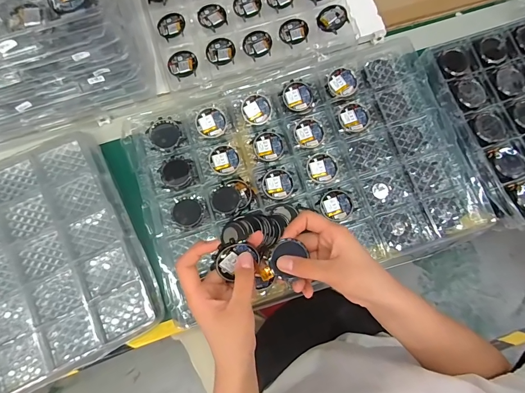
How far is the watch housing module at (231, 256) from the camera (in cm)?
33.3
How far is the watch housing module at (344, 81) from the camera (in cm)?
49.0
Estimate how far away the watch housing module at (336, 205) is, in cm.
45.8
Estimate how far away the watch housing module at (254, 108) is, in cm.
48.3
